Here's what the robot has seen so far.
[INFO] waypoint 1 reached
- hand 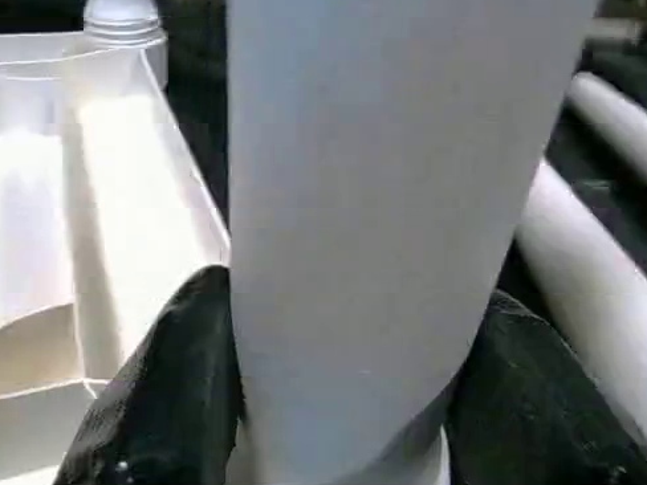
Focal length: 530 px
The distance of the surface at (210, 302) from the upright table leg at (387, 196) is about 3.2 cm.
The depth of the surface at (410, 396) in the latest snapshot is 7.2 cm.
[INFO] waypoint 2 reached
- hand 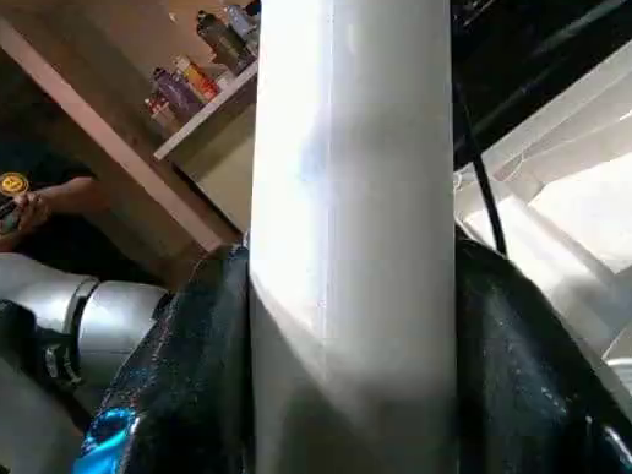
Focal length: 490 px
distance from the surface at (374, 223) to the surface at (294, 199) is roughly 1.5 cm
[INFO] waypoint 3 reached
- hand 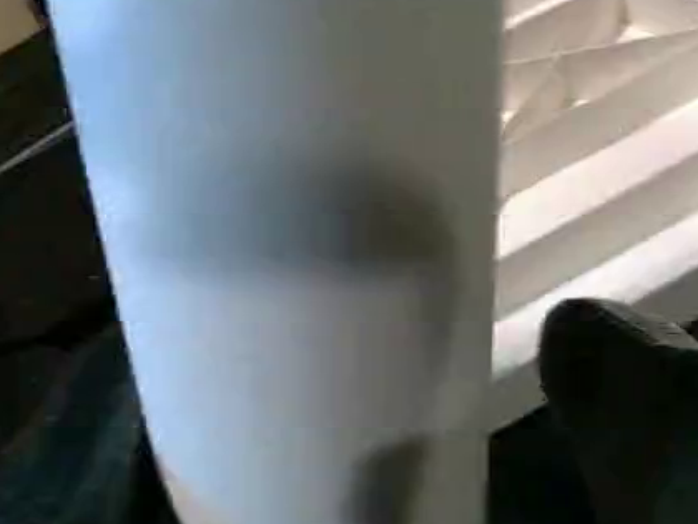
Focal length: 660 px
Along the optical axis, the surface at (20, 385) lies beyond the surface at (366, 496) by 28.1 cm.
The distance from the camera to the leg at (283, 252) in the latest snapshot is 5.5 cm.
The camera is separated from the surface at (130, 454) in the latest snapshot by 6.6 cm.
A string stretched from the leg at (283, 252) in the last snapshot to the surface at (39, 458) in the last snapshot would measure 3.3 cm.
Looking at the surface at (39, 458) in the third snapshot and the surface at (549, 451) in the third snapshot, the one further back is the surface at (549, 451) in the third snapshot.
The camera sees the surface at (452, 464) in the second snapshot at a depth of 8.6 cm.
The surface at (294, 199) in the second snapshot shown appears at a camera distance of 8.9 cm.
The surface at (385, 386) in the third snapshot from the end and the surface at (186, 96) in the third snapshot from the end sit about 36.6 cm from each other.
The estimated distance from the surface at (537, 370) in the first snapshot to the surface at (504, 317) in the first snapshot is 1.0 cm.
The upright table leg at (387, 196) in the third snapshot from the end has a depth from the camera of 5.4 cm.
